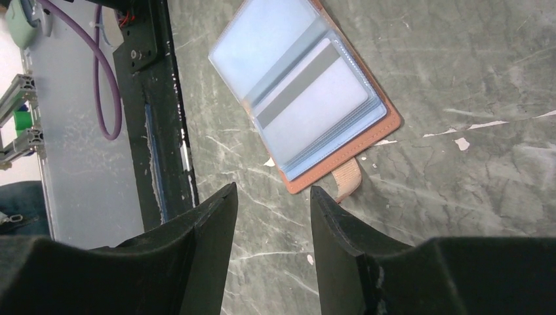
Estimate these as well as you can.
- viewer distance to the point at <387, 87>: 0.188 m
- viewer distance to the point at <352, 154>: 0.202 m
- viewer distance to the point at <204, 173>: 0.307 m
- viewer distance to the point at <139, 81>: 0.359 m
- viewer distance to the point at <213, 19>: 0.279 m
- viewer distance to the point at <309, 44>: 0.204 m
